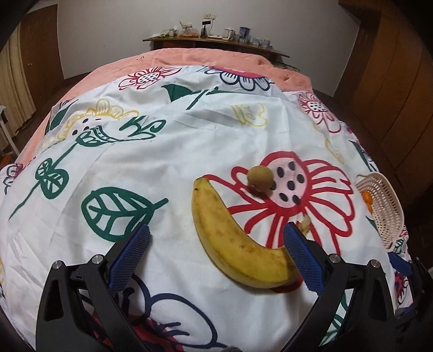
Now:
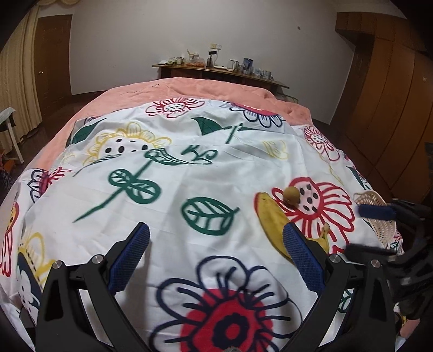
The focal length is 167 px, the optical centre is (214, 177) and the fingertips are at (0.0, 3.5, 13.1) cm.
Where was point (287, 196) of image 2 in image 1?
[253, 180]
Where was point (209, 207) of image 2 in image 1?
[116, 201]
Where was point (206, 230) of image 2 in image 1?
[107, 234]
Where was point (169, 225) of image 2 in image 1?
[62, 225]
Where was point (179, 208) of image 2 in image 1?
[80, 203]
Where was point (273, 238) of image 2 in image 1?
[207, 248]
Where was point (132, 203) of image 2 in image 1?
[43, 198]
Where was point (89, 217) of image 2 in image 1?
[15, 214]
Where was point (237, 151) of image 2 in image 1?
[192, 118]
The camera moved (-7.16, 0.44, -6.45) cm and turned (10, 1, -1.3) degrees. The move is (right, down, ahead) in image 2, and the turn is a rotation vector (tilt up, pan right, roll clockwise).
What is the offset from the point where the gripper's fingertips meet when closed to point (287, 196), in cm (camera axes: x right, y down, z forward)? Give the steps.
In image 1: (253, 180)
Lens distortion: too large to triangulate
Depth ≈ 22.4 cm
Right of the camera ≈ 10.6 cm
Down from the camera ≈ 2.8 cm
Offset = (right, down, depth) − fingertips = (10.6, 2.8, 22.4) − (0.0, 3.5, 13.1) = (10.6, -0.7, 9.3) cm
Is that point where the fingertips would close? no
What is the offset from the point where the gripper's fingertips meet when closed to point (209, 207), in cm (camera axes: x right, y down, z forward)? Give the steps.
In image 1: (116, 201)
Lens distortion: too large to triangulate
Depth ≈ 16.9 cm
Right of the camera = (x − centre x) × depth ÷ focal length = (209 − 214) × 16.9 ÷ 167 = -0.5 cm
Down from the camera = (y − centre y) × depth ÷ focal length = (207 − 177) × 16.9 ÷ 167 = 3.0 cm
Offset = (right, down, depth) − fingertips = (-0.5, 3.0, 16.9) − (0.0, 3.5, 13.1) = (-0.5, -0.5, 3.8) cm
Is that point where the fingertips would close? no
